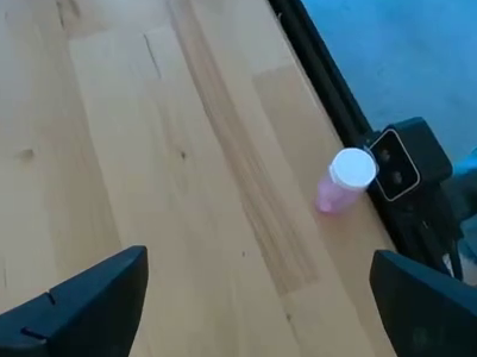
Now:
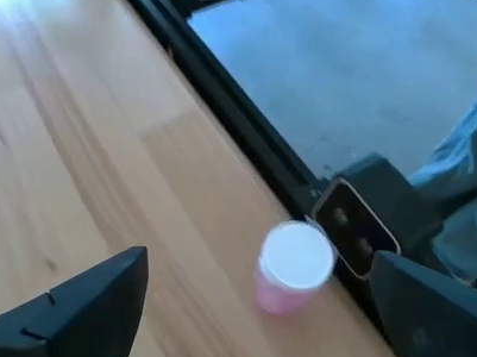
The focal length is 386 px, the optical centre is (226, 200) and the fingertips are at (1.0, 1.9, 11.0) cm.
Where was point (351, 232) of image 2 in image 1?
[390, 166]
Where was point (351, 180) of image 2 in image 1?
[398, 130]
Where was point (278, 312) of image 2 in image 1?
[330, 211]
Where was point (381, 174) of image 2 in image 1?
[420, 131]
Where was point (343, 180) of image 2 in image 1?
[392, 130]
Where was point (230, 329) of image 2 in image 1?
[295, 217]
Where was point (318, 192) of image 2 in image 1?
[371, 140]
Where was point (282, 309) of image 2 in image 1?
[332, 210]
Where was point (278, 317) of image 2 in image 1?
[329, 216]
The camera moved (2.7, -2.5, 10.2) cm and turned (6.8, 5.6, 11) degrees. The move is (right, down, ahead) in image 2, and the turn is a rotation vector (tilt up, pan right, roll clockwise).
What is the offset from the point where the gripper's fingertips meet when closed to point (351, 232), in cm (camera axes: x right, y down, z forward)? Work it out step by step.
Match in image 1: (390, 166)
Lens distortion: small
Corrected for the turn = (390, 166) rotated by (-6.8, -5.6, -11) degrees = (342, 186)
Disparity in y = 186 − 232 = -46 px
Pixels from centre = 186 − 200 = -14 px
Depth = (focal length × move down − pixels from centre × move ahead) / disparity = (386 × (-2.5) − (-14) × 10.2) / (-46) = (-965 − (-142.8)) / (-46) = -822.2 / (-46) = 17.9 cm
Right of the camera = (x − centre x) × depth / focal length = (351 − 226) × 17.9 / 386 = 5.8 cm
Down from the camera = (y − centre y) × depth / focal length = (232 − 200) × 17.9 / 386 = 1.5 cm
From the fingertips = (right, down, depth) − fingertips = (5.8, 1.5, 17.9) − (1.0, 1.9, 11.0) = (4.8, -0.4, 6.9) cm
Would the fingertips close on that exact spot? no
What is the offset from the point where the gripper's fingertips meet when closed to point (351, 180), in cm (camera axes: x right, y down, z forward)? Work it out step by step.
Match in image 1: (398, 130)
Lens distortion: small
Corrected for the turn = (398, 130) rotated by (-6.8, -5.6, -11) degrees = (341, 152)
Disparity in y = 152 − 180 = -28 px
Pixels from centre = 152 − 200 = -48 px
Depth = (focal length × move down − pixels from centre × move ahead) / disparity = (386 × (-2.5) − (-48) × 10.2) / (-28) = (-965 − (-489.6)) / (-28) = -475.4 / (-28) = 17.0 cm
Right of the camera = (x − centre x) × depth / focal length = (351 − 226) × 17.0 / 386 = 5.5 cm
Down from the camera = (y − centre y) × depth / focal length = (180 − 200) × 17.0 / 386 = -0.9 cm
From the fingertips = (right, down, depth) − fingertips = (5.5, -0.9, 17.0) − (1.0, 1.9, 11.0) = (4.5, -2.8, 6.0) cm
Would the fingertips close on that exact spot? no
